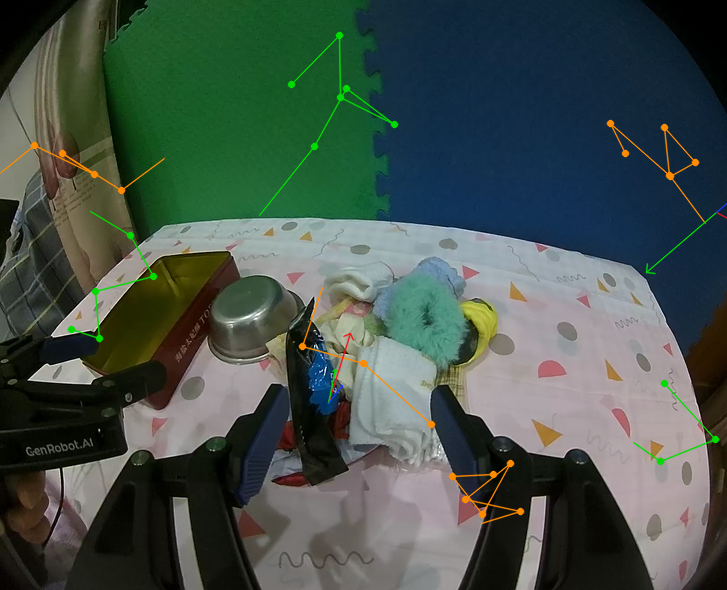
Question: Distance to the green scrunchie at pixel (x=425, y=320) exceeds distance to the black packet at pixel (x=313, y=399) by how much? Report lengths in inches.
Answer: about 1.6 inches

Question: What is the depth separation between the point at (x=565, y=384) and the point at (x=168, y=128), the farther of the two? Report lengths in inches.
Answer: about 8.9 inches

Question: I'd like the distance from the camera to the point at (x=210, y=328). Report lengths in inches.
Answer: about 11.9 inches

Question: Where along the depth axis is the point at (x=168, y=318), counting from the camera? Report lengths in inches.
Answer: about 13.7 inches

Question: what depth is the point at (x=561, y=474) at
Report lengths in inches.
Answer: about 2.4 inches

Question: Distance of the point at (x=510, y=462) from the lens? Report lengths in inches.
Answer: about 2.5 inches

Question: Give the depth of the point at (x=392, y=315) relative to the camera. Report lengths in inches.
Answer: about 9.8 inches

